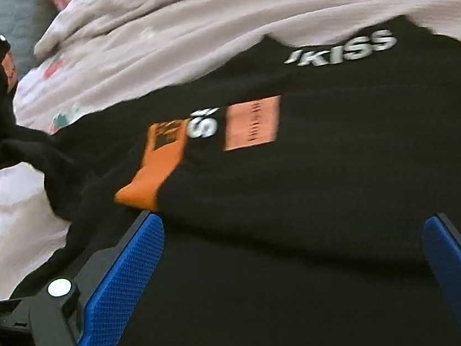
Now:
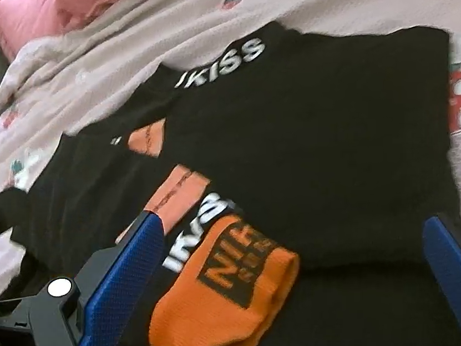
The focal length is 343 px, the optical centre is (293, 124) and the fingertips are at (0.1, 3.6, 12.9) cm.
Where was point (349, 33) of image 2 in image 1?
out of view
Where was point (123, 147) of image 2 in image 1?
[219, 119]
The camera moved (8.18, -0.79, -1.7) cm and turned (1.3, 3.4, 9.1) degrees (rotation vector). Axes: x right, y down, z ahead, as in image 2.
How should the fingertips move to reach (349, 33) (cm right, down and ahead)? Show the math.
Match in image 1: out of view, so can't triangulate
Estimated depth ≈ 27.1 cm
Right of the camera ≈ 4.6 cm
Down from the camera ≈ -7.4 cm
Offset = (right, down, depth) - fingertips = (4.6, -7.4, 27.1) - (0.1, 3.6, 12.9) = (4.5, -11.0, 14.2) cm
Would the fingertips close on that exact spot? no
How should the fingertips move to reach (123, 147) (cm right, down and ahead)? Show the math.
Match in image 1: (219, 119)
Lens distortion: too large to triangulate
Estimated depth ≈ 27.4 cm
Right of the camera ≈ -15.0 cm
Down from the camera ≈ 2.0 cm
Offset = (right, down, depth) - fingertips = (-15.0, 2.0, 27.4) - (0.1, 3.6, 12.9) = (-15.1, -1.6, 14.5) cm
Would the fingertips close on that exact spot? no
